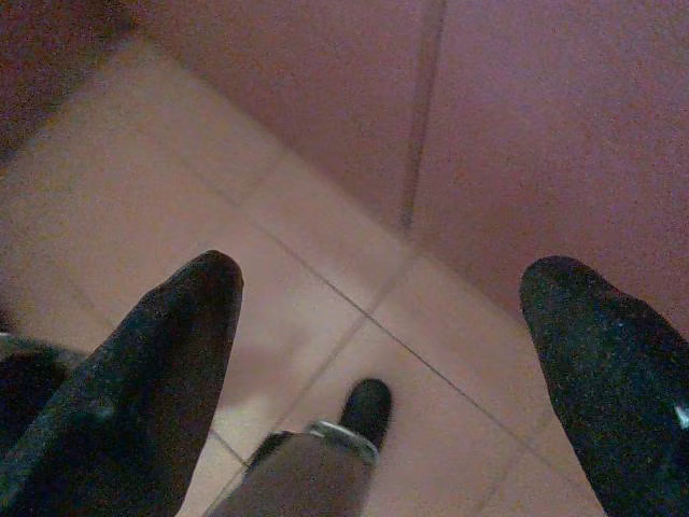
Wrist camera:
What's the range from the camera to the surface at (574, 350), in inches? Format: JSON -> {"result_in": 3.1}
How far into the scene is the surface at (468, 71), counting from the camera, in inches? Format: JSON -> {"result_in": 10.8}
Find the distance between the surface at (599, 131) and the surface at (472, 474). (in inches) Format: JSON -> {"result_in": 21.4}
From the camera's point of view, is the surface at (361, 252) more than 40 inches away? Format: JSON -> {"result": false}
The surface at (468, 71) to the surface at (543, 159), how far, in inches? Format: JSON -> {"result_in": 3.1}
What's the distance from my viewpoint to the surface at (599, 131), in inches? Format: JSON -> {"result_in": 9.6}
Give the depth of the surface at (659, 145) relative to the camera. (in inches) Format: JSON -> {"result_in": 8.9}
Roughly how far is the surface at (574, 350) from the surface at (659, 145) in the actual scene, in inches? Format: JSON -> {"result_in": 8.1}
